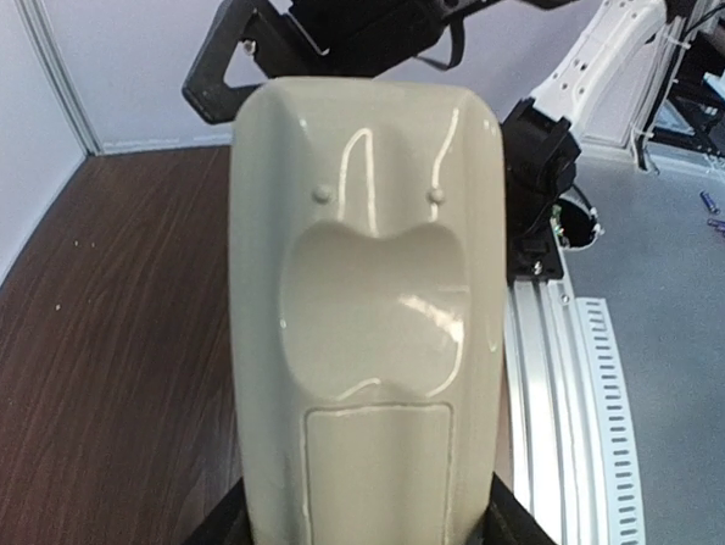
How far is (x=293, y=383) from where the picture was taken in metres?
0.062

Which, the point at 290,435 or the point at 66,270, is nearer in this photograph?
the point at 290,435

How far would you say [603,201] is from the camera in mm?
504

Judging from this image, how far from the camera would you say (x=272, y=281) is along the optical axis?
0.063 meters

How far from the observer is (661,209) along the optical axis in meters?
0.494

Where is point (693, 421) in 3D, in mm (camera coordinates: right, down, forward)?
(343, 153, 309)

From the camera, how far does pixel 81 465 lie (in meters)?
0.312

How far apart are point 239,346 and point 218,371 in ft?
1.128

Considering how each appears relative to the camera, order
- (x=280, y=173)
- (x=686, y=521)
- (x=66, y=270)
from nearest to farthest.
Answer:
1. (x=280, y=173)
2. (x=686, y=521)
3. (x=66, y=270)

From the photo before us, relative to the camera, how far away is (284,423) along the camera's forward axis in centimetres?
6.3

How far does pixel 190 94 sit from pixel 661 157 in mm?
756

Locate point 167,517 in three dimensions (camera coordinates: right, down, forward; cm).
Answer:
(-17.2, 21.4, 28.8)

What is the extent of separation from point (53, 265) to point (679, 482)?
0.804 meters

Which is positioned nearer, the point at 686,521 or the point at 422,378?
the point at 422,378

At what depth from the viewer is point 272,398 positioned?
64 millimetres

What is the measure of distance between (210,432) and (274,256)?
338 millimetres

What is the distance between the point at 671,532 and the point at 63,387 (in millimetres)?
638

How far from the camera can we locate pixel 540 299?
0.414 meters

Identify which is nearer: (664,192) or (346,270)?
(346,270)

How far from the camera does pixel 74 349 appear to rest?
39.3 cm

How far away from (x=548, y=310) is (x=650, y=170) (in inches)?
14.92

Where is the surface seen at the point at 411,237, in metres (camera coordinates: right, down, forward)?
(0.007, -0.005, 0.062)

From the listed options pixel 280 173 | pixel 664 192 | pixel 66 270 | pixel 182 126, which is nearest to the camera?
pixel 280 173
